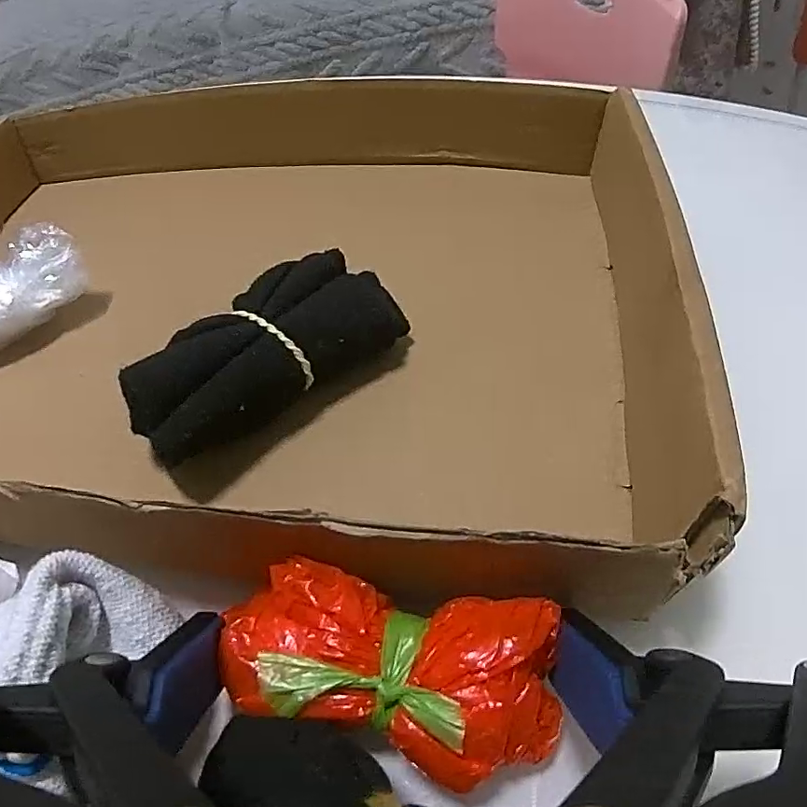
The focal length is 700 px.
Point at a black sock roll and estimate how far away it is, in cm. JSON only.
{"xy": [262, 358], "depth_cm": 19.1}
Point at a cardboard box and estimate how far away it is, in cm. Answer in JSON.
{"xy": [243, 539], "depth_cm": 14.8}
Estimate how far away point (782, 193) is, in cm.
29.1
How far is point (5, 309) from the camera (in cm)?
22.9
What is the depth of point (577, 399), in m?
0.211
